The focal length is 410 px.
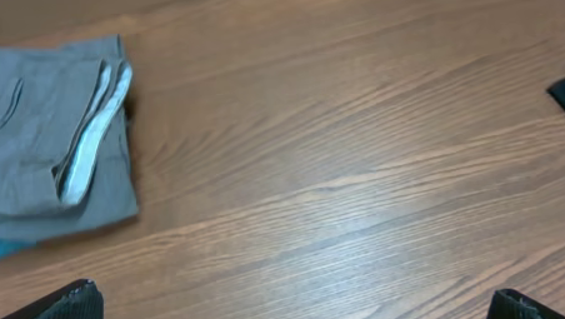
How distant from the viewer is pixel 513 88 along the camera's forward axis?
577 millimetres

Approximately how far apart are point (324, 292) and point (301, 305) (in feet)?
0.10

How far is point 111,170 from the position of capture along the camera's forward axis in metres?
0.47

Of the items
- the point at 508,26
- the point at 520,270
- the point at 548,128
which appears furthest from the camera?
the point at 508,26

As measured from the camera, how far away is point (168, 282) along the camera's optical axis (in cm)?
49.0

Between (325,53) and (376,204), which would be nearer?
(376,204)

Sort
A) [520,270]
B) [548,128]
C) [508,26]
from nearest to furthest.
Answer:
[520,270]
[548,128]
[508,26]

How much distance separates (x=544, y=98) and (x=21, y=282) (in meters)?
0.73

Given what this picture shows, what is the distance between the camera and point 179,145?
0.56 m

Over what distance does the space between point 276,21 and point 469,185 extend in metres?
0.38

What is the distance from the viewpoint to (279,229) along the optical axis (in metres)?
0.51

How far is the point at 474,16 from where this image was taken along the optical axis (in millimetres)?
634

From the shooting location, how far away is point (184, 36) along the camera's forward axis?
0.64 metres

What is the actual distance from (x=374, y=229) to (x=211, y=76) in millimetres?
321

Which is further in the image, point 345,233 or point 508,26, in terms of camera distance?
point 508,26

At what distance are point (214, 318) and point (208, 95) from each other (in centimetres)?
30.4

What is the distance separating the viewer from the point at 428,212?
0.51m

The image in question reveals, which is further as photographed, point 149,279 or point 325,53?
point 325,53

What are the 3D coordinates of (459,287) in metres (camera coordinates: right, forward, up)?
(0.209, 0.471, -0.151)

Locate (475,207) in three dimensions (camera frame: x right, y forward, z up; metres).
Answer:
(0.247, 0.509, -0.061)

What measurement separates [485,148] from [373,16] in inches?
10.58

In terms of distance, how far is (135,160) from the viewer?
557 millimetres

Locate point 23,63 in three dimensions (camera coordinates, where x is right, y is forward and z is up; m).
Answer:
(-0.322, 0.514, 0.120)
